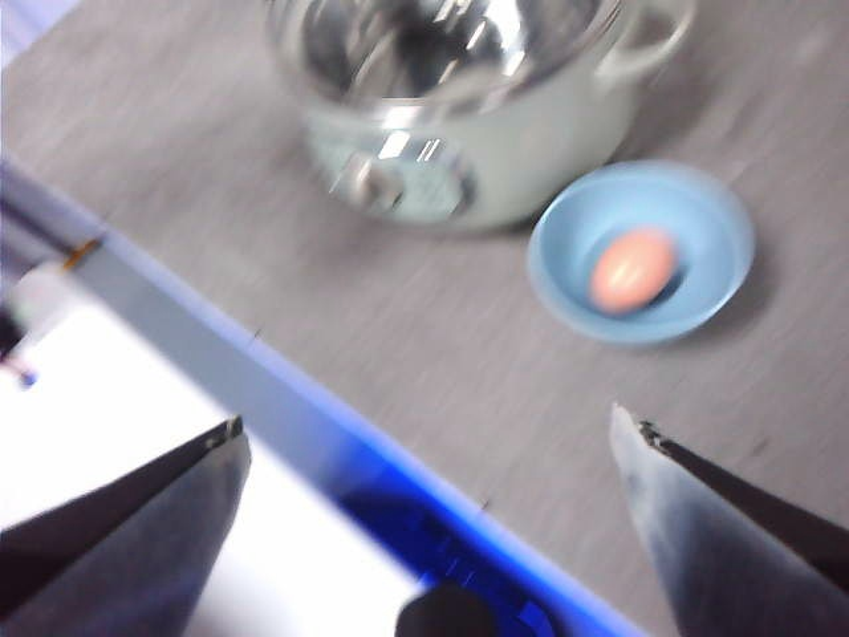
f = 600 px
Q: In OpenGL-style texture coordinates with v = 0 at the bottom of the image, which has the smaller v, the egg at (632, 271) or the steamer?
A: the egg
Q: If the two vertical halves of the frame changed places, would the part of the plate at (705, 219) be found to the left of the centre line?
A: yes
